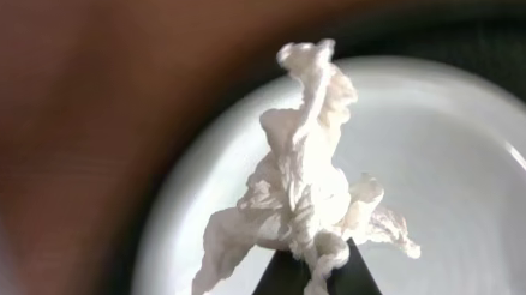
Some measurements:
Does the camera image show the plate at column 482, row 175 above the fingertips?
Yes.
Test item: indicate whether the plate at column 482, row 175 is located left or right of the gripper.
Right.
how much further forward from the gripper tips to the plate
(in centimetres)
~7.0 centimetres.
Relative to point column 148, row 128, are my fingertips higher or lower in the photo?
Lower.
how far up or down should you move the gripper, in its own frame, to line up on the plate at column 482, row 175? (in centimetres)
Down: 3.3 centimetres.
